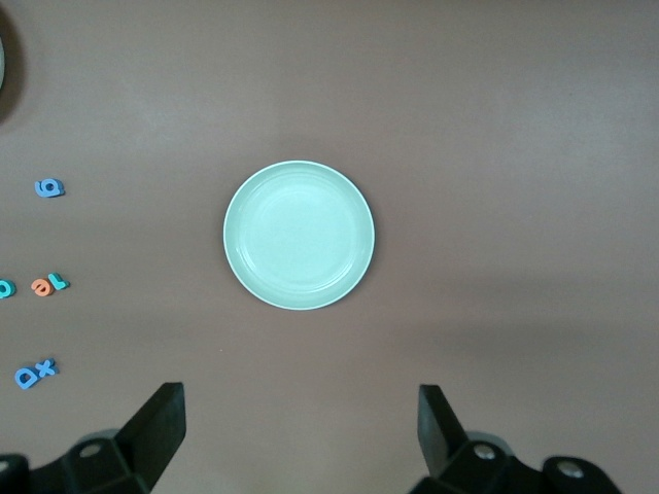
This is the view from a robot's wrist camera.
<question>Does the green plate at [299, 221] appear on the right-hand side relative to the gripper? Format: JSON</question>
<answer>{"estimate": false}</answer>
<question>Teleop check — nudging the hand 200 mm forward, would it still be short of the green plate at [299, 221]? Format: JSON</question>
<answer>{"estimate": true}</answer>
